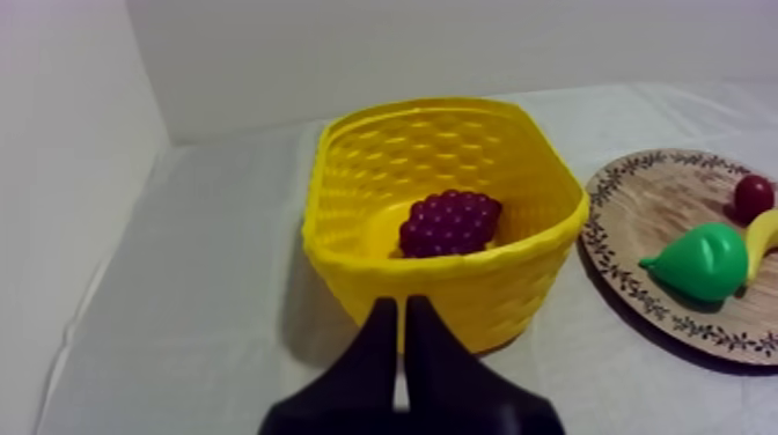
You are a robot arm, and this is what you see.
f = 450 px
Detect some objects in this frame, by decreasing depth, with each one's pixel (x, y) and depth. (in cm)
- yellow plastic basket: [371, 166], 45.0 cm
- round wooden plate: [643, 201], 43.3 cm
- red toy fruit: [453, 221], 37.7 cm
- red toy fruit: [754, 194], 35.9 cm
- yellow toy banana: [762, 234], 31.6 cm
- green toy pear: [709, 263], 28.8 cm

